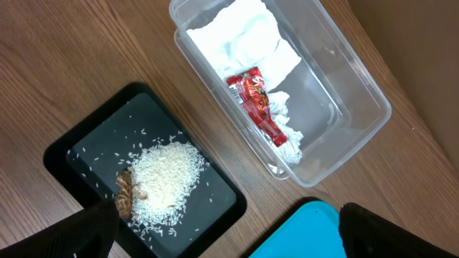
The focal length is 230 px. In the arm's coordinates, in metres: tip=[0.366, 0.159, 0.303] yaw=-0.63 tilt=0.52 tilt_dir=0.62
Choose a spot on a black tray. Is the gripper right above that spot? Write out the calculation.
Black tray: at (107, 133)
Where the gripper would land: (197, 156)
Offset right in the image ≈ -0.143 m
Offset up in the image ≈ 0.035 m
Image right, in the arm's axes = (cos(yaw), sin(yaw)) = (cos(-0.63), sin(-0.63)) = (0.808, -0.589)
Image up, in the arm's axes = (-sin(yaw), cos(yaw)) = (0.589, 0.808)
Move = offset right × image right + offset up × image up = -0.143 × (0.808, -0.589) + 0.035 × (0.589, 0.808) = (-0.095, 0.113) m
Target = tip + move = (0.366, 0.159) + (-0.095, 0.113) = (0.271, 0.272) m
Distance to move = √((-0.095)² + 0.113²) = 0.148 m
Lined up (within 0.02 m)? 0.148 ≥ 0.02, so no
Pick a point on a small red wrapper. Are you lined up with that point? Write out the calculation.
Small red wrapper: at (247, 88)
Where the gripper would land: (197, 156)
Offset right in the image ≈ 0.078 m
Offset up in the image ≈ 0.112 m
Image right, in the arm's axes = (cos(yaw), sin(yaw)) = (cos(-0.63), sin(-0.63)) = (0.808, -0.589)
Image up, in the arm's axes = (-sin(yaw), cos(yaw)) = (0.589, 0.808)
Move = offset right × image right + offset up × image up = 0.078 × (0.808, -0.589) + 0.112 × (0.589, 0.808) = (0.129, 0.045) m
Target = tip + move = (0.366, 0.159) + (0.129, 0.045) = (0.495, 0.204) m
Distance to move = √(0.129² + 0.045²) = 0.137 m
Lined up (within 0.02 m)? 0.137 ≥ 0.02, so no
